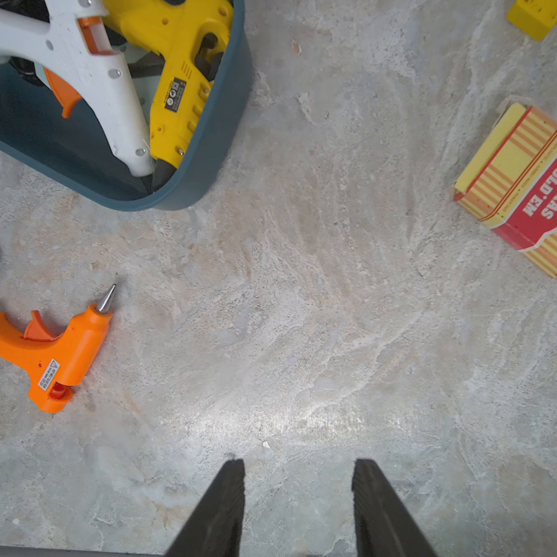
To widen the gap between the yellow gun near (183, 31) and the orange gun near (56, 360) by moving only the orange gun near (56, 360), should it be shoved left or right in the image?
Left
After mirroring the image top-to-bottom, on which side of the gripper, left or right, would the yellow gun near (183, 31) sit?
Left
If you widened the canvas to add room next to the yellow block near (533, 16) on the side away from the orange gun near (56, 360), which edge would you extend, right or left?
Right
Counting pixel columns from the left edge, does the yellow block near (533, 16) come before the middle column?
No
